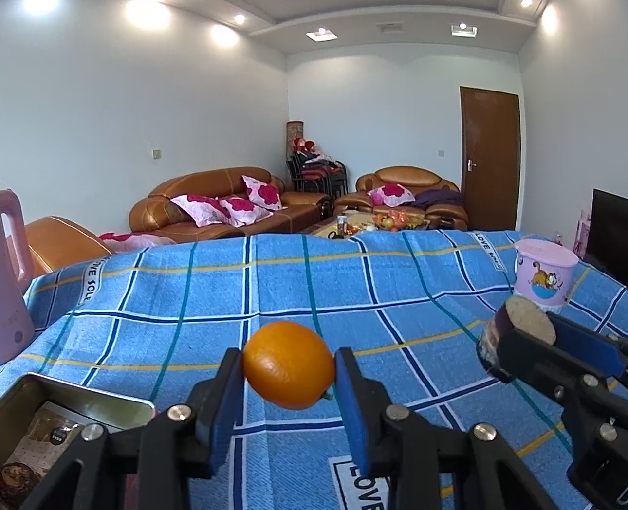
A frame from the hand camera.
1. Work out whether the blue checked woven cloth at (394, 288) or the rectangular metal tin at (53, 395) is the more distant one.
[a] the blue checked woven cloth [b] the rectangular metal tin
a
2. Camera distance of the surface at (367, 271)?
[a] 39 centimetres [b] 18 centimetres [c] 84 centimetres [d] 182 centimetres
a
3. State how much farther from the camera the surface at (288, 63) is than the surface at (236, 176).
[a] 102 centimetres [b] 194 centimetres
a
4. What's the depth of the surface at (59, 358) in this frame?
[a] 22 centimetres [b] 53 centimetres [c] 34 centimetres
a
5. Checking: how far is the rectangular metal tin at (53, 395) from the blue checked woven cloth at (394, 288)?
[a] 40 centimetres [b] 18 centimetres [c] 8 centimetres
a
6. Compared with the surface at (326, 159), is the surface at (141, 51) closer to the camera?
[a] No [b] Yes
b
